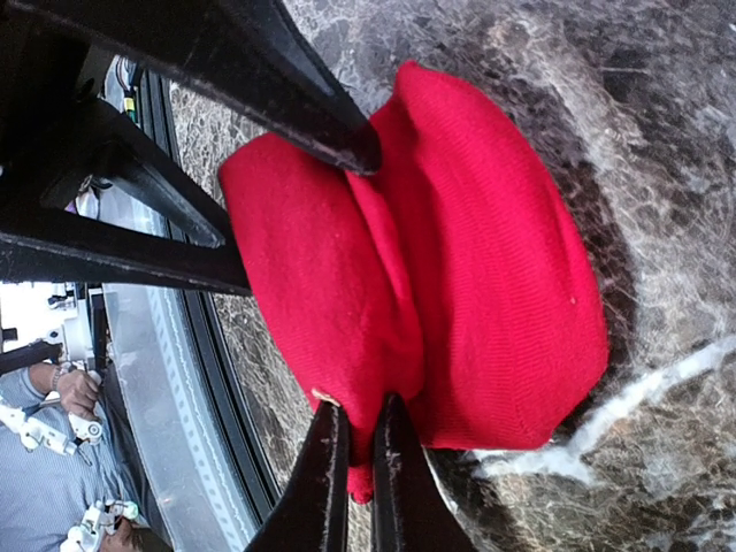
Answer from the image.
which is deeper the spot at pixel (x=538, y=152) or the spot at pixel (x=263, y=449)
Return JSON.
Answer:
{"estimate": "spot at pixel (x=263, y=449)"}
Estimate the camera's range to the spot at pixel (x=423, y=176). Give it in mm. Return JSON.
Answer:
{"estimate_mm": 79}
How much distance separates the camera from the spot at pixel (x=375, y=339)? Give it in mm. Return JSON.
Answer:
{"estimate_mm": 75}
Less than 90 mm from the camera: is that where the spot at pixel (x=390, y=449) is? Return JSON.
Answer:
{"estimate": true}
